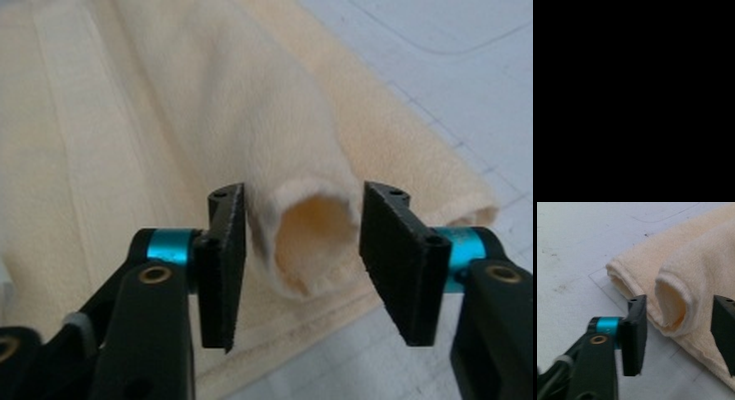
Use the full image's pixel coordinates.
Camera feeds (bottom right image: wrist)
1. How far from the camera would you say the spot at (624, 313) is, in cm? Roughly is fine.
Approx. 17 centimetres.
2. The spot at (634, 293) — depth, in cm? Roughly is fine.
Approx. 15 centimetres.
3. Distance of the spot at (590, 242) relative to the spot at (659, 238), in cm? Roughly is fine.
Approx. 9 centimetres.
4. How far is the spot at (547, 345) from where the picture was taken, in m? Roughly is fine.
Approx. 0.15 metres.
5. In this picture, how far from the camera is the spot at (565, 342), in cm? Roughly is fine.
Approx. 15 centimetres.
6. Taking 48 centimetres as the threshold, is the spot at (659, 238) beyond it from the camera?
Nope.
